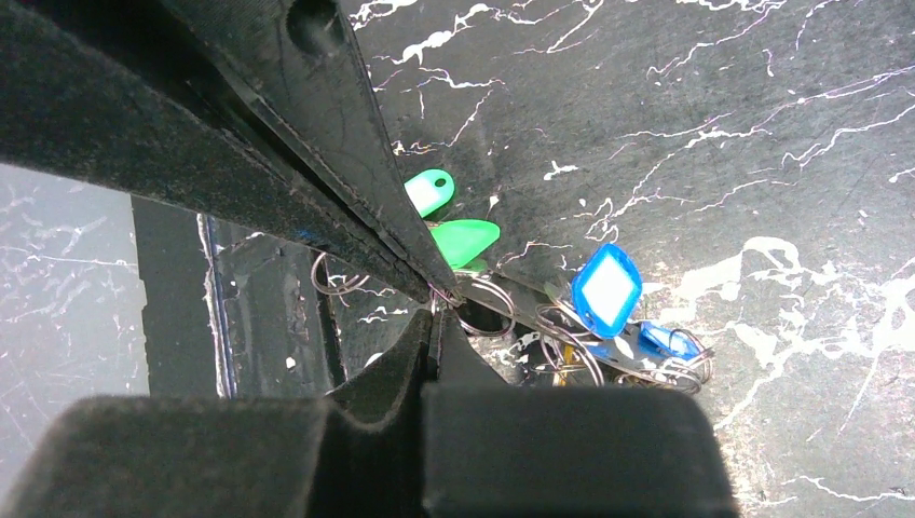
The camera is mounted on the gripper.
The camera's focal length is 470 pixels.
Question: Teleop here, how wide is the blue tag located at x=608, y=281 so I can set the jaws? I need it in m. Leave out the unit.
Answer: 0.021

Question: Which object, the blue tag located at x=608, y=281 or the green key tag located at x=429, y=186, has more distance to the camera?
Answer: green key tag

